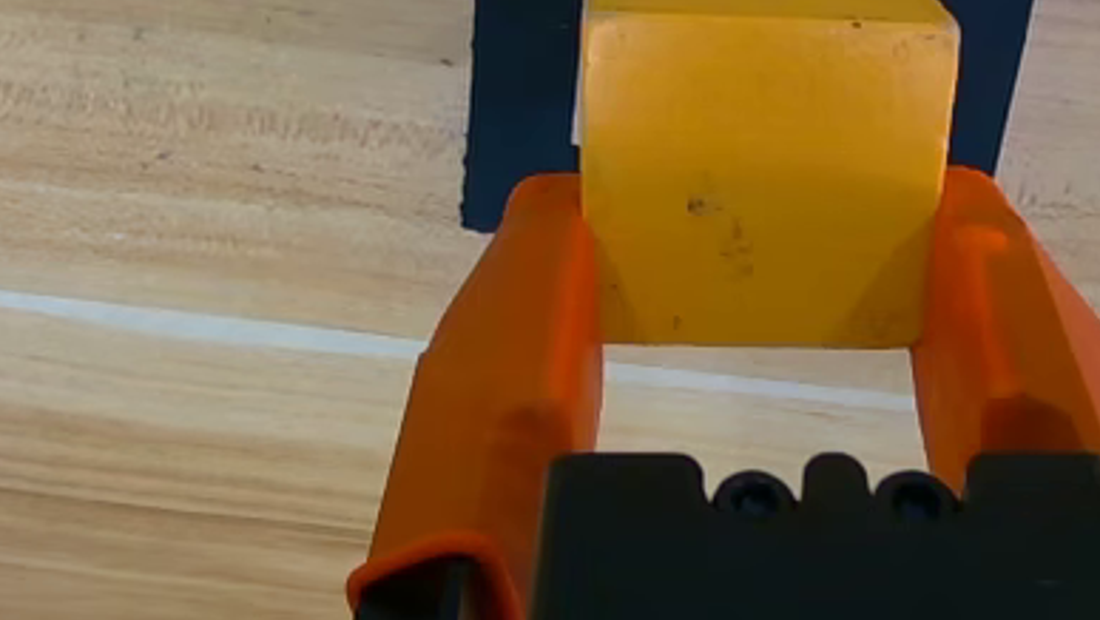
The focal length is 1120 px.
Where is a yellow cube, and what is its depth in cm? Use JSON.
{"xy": [768, 95], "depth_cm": 12.1}
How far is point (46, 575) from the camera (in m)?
0.255
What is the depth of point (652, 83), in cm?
12.1
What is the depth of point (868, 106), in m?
0.122
